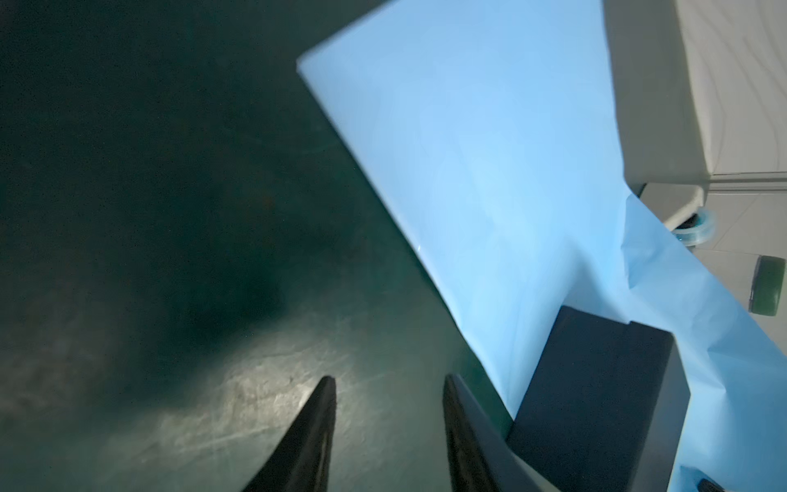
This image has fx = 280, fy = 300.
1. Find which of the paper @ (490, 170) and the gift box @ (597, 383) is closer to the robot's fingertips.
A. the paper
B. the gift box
A
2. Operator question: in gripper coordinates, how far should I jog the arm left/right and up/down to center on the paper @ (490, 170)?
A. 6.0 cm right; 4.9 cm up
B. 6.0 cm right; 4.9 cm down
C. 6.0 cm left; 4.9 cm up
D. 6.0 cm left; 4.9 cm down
A
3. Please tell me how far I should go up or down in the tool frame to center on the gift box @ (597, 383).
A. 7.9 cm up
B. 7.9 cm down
B
